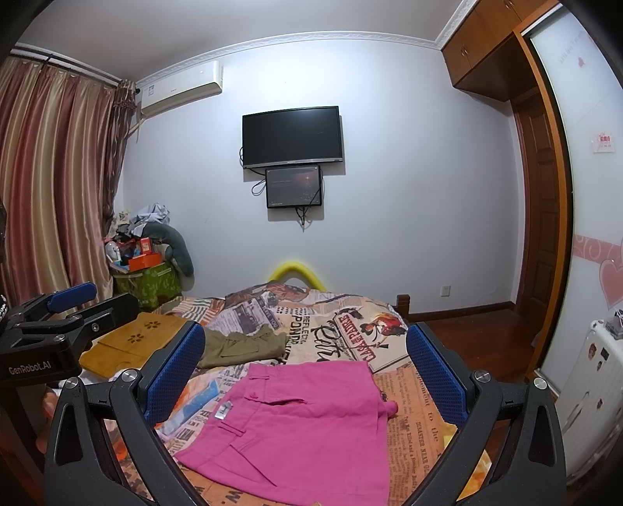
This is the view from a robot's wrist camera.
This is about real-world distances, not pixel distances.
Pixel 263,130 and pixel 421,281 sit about 5.6 ft from each other.
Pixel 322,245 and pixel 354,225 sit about 0.9 ft from each other.
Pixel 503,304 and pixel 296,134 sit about 8.0 ft from each other.
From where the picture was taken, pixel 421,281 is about 5.9 ft away.
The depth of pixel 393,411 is 1.3 ft.
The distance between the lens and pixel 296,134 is 5.2 ft.
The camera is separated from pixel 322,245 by 5.9 ft.
